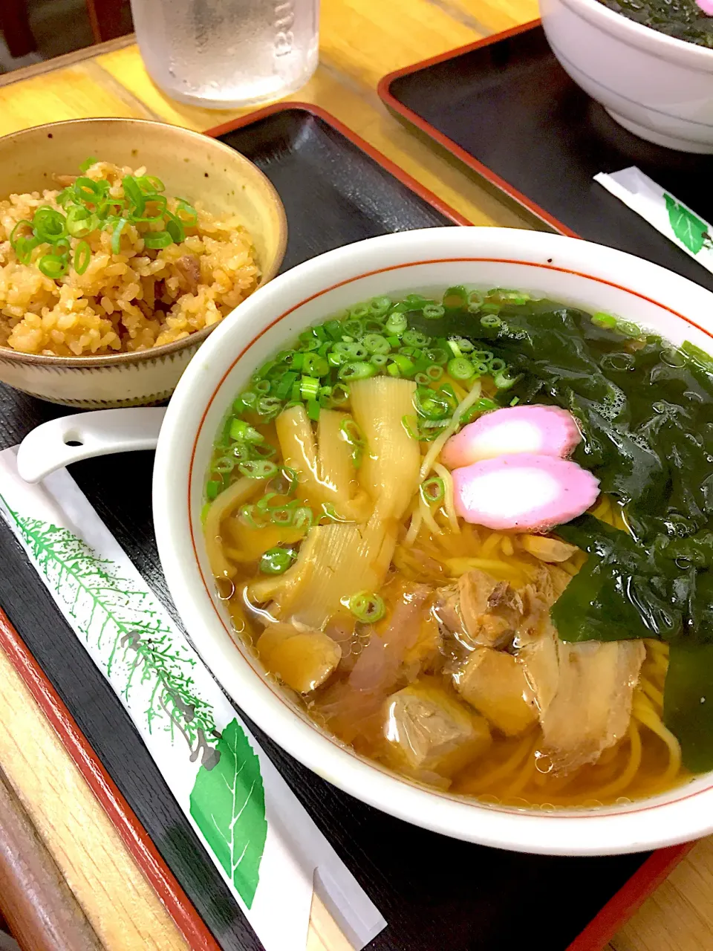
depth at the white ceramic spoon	13.2in
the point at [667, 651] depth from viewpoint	12.7in
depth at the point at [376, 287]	14.5in
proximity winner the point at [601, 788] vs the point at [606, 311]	the point at [601, 788]
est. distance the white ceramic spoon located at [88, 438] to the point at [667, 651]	7.9in
